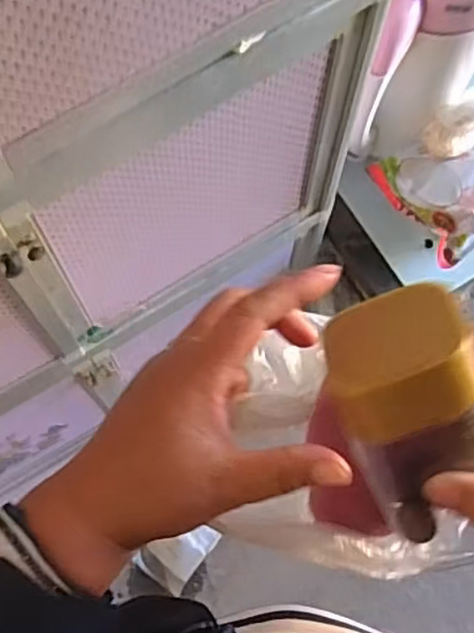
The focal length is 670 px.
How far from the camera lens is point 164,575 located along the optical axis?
1.323 m

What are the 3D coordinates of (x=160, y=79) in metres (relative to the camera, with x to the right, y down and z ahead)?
(-0.047, -0.138, 0.449)

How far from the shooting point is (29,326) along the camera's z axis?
60.7cm

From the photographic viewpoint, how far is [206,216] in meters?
0.651

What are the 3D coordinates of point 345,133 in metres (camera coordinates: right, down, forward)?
(0.100, -0.159, 0.661)

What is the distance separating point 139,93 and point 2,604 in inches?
12.21

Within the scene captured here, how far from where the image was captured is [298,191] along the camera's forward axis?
715 millimetres

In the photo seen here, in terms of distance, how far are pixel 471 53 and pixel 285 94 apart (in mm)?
367

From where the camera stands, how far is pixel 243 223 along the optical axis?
2.327 ft

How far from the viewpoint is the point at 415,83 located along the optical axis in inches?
32.29

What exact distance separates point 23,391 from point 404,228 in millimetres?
538

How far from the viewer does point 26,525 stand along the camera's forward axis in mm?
293

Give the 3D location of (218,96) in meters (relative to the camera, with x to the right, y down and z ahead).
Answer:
(-0.012, -0.142, 0.496)

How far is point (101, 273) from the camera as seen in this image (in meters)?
0.621

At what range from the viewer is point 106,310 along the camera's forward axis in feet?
2.244
